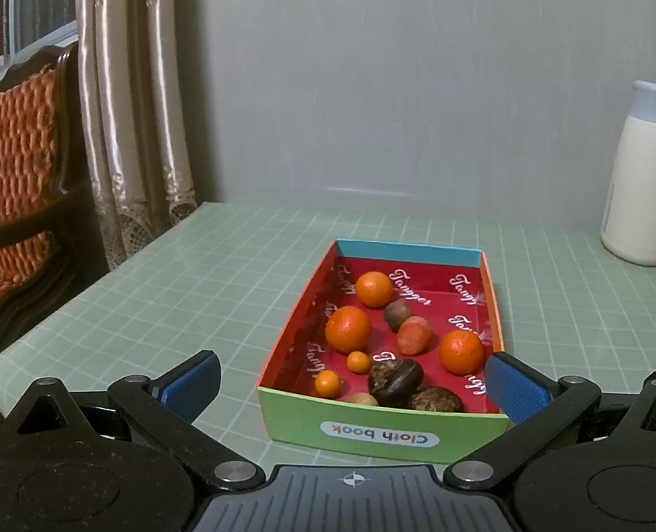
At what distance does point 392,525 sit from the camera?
4.9cm

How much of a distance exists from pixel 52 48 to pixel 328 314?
3.113 feet

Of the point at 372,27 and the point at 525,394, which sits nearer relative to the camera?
the point at 525,394

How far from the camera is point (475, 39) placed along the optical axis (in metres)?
0.531

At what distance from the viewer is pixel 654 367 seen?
294 mm

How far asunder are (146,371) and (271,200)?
19.58 inches

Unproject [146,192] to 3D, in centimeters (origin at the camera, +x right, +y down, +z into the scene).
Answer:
(-35.8, -14.1, 73.2)

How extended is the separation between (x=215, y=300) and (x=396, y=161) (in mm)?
391

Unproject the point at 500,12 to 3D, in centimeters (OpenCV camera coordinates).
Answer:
(26.3, -39.5, 49.6)

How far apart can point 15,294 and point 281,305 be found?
62.3 centimetres

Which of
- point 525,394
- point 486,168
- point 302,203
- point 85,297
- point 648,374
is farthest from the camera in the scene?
point 302,203

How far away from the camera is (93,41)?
577mm

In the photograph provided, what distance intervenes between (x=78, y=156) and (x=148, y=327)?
0.565m

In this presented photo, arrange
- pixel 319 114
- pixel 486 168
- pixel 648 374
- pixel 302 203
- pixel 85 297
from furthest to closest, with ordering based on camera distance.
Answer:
pixel 302 203, pixel 319 114, pixel 486 168, pixel 85 297, pixel 648 374

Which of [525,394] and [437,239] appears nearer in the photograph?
[525,394]

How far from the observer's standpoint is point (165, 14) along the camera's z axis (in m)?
0.602

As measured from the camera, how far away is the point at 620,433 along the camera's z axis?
60 millimetres

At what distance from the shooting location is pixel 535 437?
0.220ft

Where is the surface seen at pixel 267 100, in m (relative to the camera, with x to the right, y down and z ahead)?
(-0.114, -0.303, 0.695)

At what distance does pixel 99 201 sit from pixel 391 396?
682mm

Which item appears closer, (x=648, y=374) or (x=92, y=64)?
(x=648, y=374)

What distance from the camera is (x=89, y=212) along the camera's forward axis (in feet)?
2.462

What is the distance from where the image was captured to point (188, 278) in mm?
501
